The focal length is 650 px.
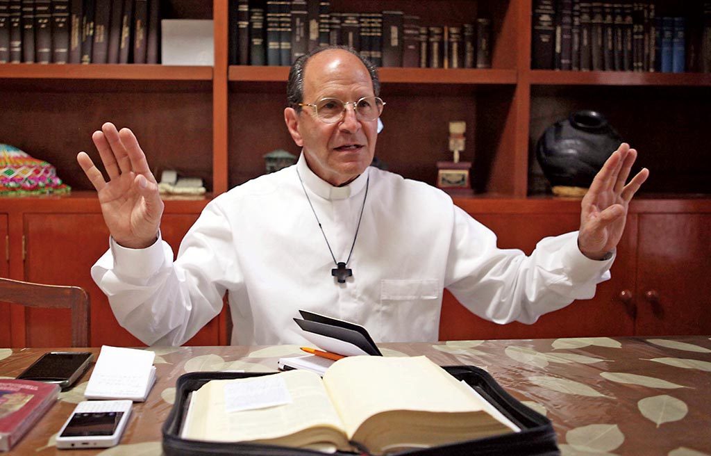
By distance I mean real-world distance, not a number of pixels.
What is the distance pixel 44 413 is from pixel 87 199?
146 centimetres

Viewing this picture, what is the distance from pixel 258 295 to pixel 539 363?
793mm

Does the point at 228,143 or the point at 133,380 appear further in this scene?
the point at 228,143

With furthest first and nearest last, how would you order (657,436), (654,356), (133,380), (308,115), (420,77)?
(420,77) > (308,115) > (654,356) > (133,380) > (657,436)

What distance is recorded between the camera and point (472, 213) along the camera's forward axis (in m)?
2.33

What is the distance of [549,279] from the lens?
1.61 m

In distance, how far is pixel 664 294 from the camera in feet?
7.90

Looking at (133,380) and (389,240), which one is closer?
(133,380)

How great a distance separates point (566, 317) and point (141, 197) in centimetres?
169

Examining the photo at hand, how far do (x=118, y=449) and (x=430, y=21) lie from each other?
232 centimetres

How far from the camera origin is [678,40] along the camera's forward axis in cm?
262

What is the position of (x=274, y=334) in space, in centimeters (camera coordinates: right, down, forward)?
(-21, 27, 168)

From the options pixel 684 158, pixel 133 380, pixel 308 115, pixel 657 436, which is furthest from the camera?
pixel 684 158

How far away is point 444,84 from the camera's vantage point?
246cm

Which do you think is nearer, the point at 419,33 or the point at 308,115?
the point at 308,115

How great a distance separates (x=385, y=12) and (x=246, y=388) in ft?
6.36

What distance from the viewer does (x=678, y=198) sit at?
247 centimetres

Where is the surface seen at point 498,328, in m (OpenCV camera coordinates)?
(0.53, 0.37, 2.41)

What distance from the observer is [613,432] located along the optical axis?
33.9 inches

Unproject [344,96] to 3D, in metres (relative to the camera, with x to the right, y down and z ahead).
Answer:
(-0.03, -0.34, 1.67)

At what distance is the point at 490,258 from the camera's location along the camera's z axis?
5.81ft

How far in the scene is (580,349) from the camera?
127 centimetres

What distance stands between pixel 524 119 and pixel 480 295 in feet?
2.94
